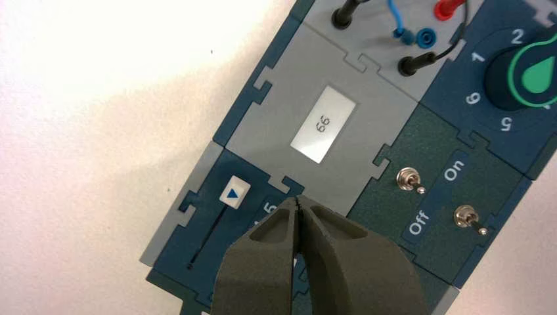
[request] Looking at this photo, what's the depth of the top slider at [234, 191]?
[reply] ~18.3 cm.
[request] Looking at this photo, what's the depth of the point at [33, 186]?
[reply] ~27.2 cm.
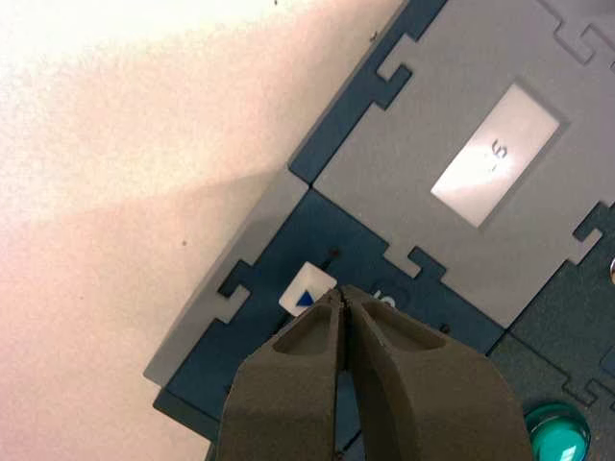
[request] Looking at this photo, what's the depth of the point at [78, 436]?
[reply] ~26.5 cm.
[request] Looking at this photo, what's the depth of the top slider at [308, 289]?
[reply] ~15.2 cm.
